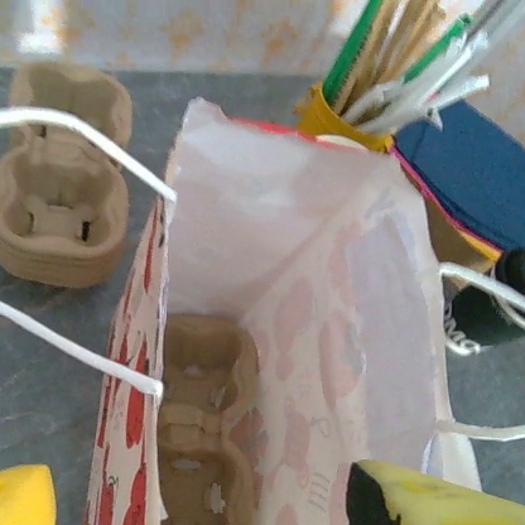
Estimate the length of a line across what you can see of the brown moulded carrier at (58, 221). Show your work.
Physical span ≈ 12.5 cm
Edges: (58, 138), (58, 285)
Apparent span = 285 − 138 = 147 px
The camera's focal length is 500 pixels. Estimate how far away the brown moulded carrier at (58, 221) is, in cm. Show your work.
Distance from the camera = focal length × physical span / apparent span = 500 × 12.5 / 147 = 42.5 cm
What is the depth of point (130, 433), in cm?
21.5
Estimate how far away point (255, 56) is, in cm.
69.4
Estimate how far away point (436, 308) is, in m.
0.228
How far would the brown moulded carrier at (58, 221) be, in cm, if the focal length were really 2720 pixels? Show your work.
Distance from the camera = focal length × physical span / apparent span = 2720 × 12.5 / 147 = 231.3 cm
